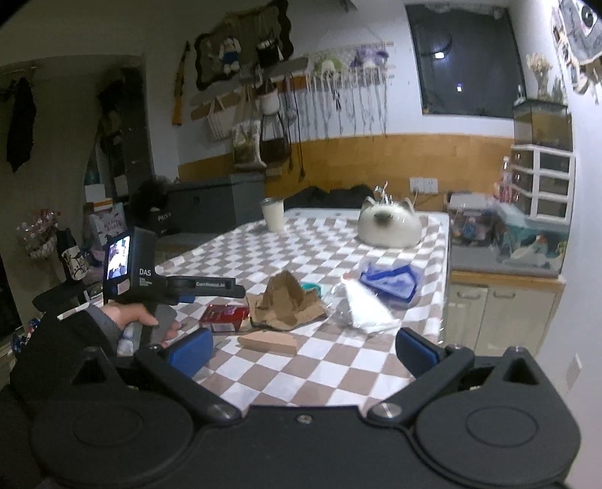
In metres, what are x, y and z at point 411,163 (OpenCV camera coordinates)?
(0.637, -0.478, 1.508)

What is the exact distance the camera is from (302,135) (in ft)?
5.825

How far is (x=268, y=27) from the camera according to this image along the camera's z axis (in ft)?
5.205

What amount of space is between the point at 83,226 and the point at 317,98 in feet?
7.372

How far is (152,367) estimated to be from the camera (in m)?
0.069

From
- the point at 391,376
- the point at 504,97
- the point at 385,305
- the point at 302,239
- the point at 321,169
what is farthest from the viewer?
the point at 321,169

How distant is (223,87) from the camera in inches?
75.58

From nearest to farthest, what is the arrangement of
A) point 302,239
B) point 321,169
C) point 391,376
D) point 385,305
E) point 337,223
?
point 391,376
point 385,305
point 302,239
point 337,223
point 321,169

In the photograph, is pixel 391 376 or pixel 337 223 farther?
pixel 337 223

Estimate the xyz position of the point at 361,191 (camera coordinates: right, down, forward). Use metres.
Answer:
(0.351, -0.306, 1.588)

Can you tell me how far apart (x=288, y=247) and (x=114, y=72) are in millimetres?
2457

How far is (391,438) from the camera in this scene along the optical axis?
0.044m

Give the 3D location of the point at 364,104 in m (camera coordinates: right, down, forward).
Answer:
(0.376, -0.849, 1.527)

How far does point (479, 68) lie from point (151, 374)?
1886 mm

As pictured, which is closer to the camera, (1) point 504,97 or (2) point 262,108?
(1) point 504,97

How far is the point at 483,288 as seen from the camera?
96.5 cm

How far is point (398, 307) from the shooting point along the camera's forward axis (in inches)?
16.61

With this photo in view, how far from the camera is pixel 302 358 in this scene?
0.340m

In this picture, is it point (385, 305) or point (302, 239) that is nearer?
point (385, 305)

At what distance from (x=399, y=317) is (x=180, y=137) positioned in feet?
8.317

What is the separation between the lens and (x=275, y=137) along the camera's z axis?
184.2 cm

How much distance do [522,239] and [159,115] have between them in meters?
2.752

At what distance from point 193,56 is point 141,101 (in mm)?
606
